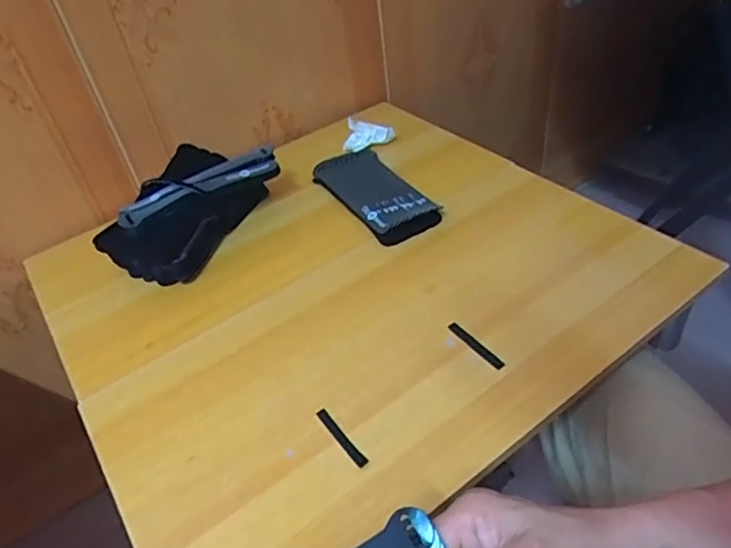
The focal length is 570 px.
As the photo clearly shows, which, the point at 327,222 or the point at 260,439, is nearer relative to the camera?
the point at 260,439

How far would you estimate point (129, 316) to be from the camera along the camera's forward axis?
2.091 feet

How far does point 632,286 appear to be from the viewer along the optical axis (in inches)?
23.51

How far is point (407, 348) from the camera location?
1.832 feet

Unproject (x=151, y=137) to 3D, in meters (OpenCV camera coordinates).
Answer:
(-0.288, -0.185, 0.766)

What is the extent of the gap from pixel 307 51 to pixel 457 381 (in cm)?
60.1

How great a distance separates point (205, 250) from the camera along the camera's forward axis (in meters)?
0.69

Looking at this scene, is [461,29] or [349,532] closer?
[349,532]

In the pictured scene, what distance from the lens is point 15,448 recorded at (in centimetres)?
87.8

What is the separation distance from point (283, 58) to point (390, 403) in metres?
0.61

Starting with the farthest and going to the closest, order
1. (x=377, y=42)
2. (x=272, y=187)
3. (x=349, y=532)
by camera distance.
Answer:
(x=377, y=42), (x=272, y=187), (x=349, y=532)

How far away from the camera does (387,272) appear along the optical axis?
63.8cm

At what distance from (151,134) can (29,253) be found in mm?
223

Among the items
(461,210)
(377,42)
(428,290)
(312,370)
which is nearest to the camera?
(312,370)

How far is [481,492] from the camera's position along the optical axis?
1.129 ft

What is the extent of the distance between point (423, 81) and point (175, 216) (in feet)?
2.15

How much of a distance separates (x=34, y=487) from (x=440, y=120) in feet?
3.51

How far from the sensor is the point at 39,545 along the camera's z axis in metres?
0.93

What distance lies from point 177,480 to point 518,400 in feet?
0.98

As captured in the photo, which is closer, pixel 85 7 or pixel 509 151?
pixel 85 7

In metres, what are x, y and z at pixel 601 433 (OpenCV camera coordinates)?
(0.219, 0.148, 0.524)

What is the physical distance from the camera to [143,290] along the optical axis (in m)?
0.67

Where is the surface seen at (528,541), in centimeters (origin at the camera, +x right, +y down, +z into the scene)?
(9.2, 15.1, 32.0)
